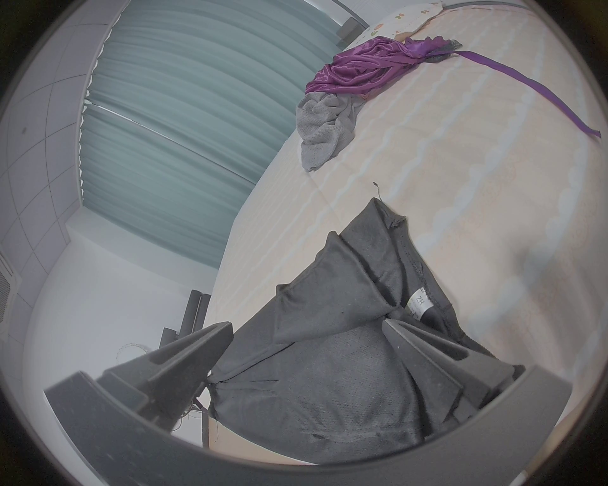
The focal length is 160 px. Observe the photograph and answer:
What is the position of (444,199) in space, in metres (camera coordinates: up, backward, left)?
(0.039, -0.114, -0.124)

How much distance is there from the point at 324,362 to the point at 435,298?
111 mm

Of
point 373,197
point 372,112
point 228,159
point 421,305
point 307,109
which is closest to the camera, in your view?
point 421,305

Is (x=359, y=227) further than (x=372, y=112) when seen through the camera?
No

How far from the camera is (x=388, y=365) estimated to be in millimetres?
90

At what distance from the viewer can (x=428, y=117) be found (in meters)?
0.149

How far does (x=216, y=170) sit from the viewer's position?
146.9cm

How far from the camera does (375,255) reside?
5.69 inches

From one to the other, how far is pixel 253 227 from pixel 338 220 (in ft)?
1.631

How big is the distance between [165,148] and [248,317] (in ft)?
6.213

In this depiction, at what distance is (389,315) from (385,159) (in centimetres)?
19.2

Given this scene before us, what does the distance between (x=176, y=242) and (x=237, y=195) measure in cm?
127.9

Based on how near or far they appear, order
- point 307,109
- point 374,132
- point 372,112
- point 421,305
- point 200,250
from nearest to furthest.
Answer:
point 421,305 < point 374,132 < point 372,112 < point 307,109 < point 200,250

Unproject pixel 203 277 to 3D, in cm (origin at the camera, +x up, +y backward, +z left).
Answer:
(-52.4, -226.8, 155.7)

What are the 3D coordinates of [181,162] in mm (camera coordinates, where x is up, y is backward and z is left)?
(834, -1336, 1257)

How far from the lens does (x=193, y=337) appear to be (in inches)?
2.49

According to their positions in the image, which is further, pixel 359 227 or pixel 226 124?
pixel 226 124

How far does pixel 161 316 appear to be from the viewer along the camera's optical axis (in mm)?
1648

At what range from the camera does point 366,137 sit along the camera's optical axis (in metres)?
0.248

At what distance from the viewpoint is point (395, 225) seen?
0.467 ft

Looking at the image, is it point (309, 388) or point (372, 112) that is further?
point (372, 112)

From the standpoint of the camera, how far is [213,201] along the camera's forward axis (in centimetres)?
170.6

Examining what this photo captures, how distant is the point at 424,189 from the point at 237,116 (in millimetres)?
1632
